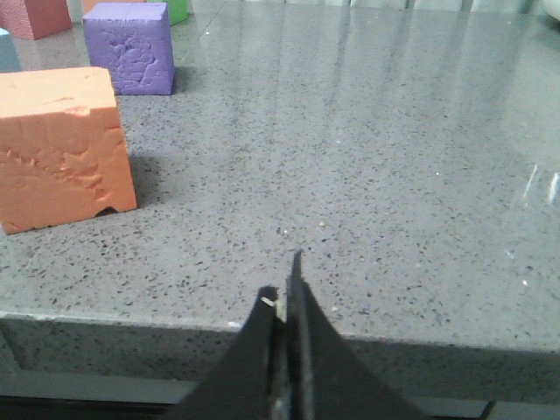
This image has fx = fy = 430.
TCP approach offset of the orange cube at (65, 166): 4 inches.
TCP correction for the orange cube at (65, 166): Left 4 inches and up 1 inch.
